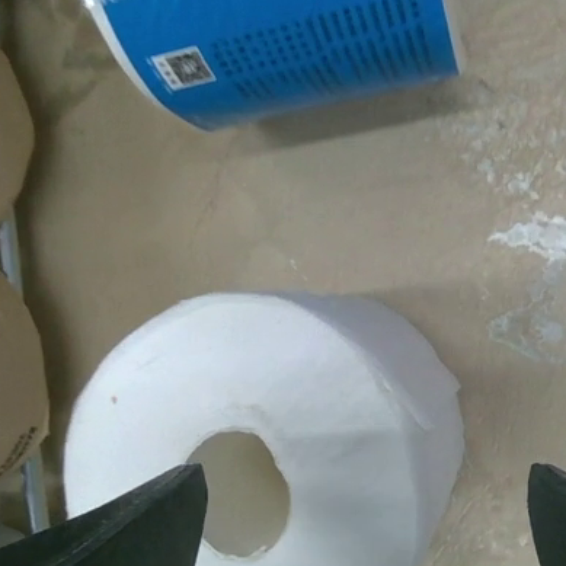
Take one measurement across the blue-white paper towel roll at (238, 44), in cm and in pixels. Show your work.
Actual size ≈ 10.7 cm
Edge pixels: (109, 44), (460, 44)
Size in the image = 460 − 109 = 351 px
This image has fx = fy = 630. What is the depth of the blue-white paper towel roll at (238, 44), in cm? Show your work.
Distance from the camera = focal length × actual size / size in the image = 630 × 10.7 / 351 = 19.2 cm
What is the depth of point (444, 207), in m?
0.261
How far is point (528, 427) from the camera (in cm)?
25.5
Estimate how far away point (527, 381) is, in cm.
25.5
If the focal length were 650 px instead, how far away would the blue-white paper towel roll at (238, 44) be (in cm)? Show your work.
Distance from the camera = focal length × actual size / size in the image = 650 × 10.7 / 351 = 19.8 cm
